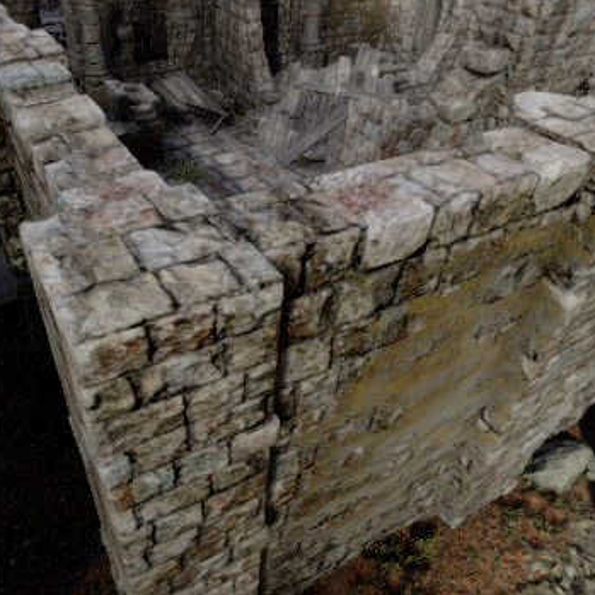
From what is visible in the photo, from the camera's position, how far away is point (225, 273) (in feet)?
10.6

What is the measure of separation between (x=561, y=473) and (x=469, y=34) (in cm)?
1999

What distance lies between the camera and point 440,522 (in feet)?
28.6

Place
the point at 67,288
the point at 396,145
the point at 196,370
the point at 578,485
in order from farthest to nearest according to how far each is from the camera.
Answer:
the point at 396,145 → the point at 578,485 → the point at 196,370 → the point at 67,288

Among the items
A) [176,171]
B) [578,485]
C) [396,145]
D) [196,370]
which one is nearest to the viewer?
[196,370]

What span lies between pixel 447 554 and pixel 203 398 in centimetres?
631

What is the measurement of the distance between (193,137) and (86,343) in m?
17.6

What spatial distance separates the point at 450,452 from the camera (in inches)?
301

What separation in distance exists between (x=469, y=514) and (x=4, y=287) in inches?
422

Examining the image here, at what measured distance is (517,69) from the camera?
11364mm

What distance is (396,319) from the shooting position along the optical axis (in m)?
4.83

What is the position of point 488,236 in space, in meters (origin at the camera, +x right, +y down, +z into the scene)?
(1.59, -0.53, 4.86)

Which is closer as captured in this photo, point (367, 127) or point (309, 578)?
point (309, 578)

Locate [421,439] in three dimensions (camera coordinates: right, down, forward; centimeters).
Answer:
(141, 164, 665)

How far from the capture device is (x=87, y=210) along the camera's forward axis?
142 inches

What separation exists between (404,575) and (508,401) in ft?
10.0

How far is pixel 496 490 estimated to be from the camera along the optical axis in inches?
347

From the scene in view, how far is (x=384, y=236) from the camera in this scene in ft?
13.0

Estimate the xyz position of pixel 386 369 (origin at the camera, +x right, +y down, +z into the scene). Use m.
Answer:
(0.79, 0.65, 5.18)

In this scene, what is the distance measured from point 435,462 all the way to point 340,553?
182 cm

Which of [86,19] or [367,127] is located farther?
[86,19]

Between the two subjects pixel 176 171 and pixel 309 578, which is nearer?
pixel 309 578

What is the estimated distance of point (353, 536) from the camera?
7.53m
